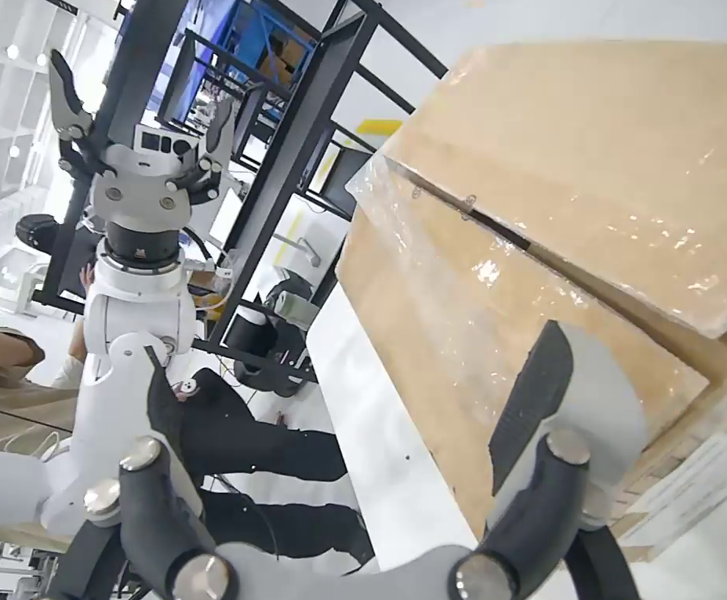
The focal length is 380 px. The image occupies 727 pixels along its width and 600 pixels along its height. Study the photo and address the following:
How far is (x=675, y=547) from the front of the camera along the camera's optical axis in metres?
0.230

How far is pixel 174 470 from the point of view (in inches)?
3.02

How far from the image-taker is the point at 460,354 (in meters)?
0.210

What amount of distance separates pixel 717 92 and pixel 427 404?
0.651 ft

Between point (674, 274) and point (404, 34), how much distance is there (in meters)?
0.823

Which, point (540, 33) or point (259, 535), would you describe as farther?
point (540, 33)

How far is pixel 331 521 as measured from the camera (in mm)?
1026

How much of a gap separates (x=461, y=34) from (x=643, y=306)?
7.271 feet

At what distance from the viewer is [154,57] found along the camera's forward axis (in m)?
0.728

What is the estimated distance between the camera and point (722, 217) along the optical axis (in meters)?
0.125

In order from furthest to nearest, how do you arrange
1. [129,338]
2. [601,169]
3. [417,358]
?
[129,338], [417,358], [601,169]

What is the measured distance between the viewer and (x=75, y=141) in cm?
26.8

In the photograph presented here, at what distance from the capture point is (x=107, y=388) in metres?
0.370

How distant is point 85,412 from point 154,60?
688mm

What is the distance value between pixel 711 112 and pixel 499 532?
7.24 inches

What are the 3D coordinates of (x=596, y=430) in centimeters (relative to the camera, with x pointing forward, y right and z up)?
(7.5, 4.7, -2.7)

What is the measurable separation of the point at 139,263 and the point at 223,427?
73.7 cm

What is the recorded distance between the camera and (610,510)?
75 millimetres

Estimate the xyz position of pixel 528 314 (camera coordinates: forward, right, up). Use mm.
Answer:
(180, 77, -9)

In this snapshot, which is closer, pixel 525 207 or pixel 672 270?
pixel 672 270

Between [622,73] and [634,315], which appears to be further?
[622,73]

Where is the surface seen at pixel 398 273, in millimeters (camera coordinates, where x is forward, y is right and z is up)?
(288, 24, 15)

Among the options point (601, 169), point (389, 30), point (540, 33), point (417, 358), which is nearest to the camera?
point (601, 169)
